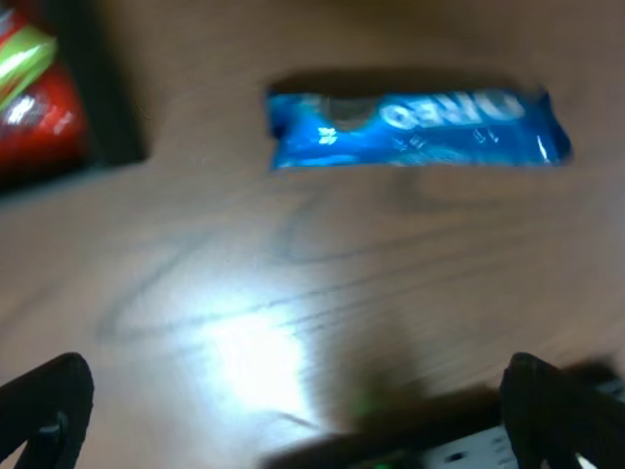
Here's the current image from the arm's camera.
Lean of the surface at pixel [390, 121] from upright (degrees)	85
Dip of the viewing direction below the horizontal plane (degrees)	75
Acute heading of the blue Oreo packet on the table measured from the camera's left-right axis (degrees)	1
